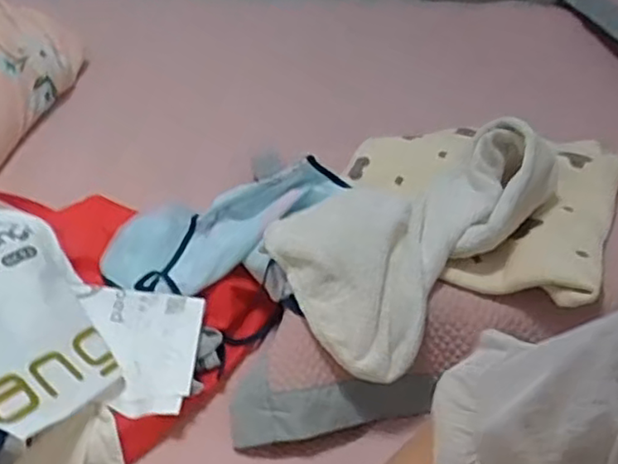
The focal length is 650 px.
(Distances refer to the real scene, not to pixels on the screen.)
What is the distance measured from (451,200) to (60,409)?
0.455 metres

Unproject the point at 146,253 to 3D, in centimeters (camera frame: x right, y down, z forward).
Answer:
(-20.6, 2.8, 82.6)

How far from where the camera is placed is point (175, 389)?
2.208 feet

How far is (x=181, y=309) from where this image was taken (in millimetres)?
746

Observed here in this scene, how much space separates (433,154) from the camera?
839 millimetres

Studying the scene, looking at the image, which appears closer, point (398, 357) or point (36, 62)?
point (398, 357)

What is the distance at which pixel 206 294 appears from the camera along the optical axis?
2.500 feet

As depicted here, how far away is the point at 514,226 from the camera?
2.298 ft

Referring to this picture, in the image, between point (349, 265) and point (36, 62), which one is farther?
point (36, 62)

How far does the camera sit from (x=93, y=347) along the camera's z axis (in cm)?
68.2

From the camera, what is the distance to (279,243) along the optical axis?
67.8 centimetres

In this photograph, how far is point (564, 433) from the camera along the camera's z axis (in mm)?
340

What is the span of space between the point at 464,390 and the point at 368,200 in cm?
35.4

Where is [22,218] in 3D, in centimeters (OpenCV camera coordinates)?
(-32.4, -1.5, 73.8)

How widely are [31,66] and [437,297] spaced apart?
0.737 m

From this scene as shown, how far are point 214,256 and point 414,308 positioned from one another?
25.8 centimetres

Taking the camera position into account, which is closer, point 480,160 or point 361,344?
point 361,344

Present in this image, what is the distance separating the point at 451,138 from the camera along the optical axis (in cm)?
86.2

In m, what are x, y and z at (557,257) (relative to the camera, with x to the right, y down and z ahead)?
(0.252, 0.026, 0.661)

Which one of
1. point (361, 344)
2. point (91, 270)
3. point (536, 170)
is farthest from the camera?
point (91, 270)

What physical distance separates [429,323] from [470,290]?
5.5cm

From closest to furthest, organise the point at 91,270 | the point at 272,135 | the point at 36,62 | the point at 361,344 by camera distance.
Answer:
the point at 361,344 → the point at 91,270 → the point at 36,62 → the point at 272,135

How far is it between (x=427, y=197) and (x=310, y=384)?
251 millimetres
